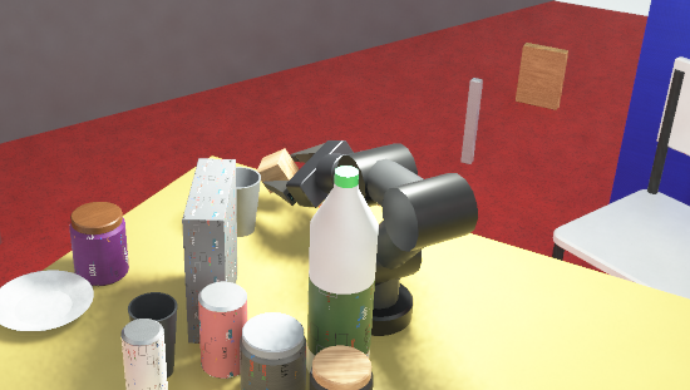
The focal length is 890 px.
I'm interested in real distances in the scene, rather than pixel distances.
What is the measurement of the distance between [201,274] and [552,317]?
54.3cm

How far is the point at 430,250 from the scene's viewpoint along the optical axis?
5.062ft

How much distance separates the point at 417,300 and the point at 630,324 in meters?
0.32

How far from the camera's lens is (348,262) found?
3.727 ft

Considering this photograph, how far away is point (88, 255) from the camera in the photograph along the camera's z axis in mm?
1370

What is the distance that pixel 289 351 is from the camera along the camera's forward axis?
115.4 cm

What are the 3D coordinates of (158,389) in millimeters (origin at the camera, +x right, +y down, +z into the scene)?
(-237, 248, 1134)

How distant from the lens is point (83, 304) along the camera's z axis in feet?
4.40

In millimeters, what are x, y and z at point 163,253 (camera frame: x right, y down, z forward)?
(-305, 100, 1494)

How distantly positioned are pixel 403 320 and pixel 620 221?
1243 millimetres

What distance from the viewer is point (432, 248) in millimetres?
1546

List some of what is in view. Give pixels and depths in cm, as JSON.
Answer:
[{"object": "block", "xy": [277, 167], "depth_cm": 155.0}, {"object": "jar", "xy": [272, 359], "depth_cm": 115.2}]

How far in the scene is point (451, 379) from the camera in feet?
4.14

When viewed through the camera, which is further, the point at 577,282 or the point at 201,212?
the point at 577,282

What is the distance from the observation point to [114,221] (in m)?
1.37

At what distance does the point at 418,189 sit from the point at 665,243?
1.37m
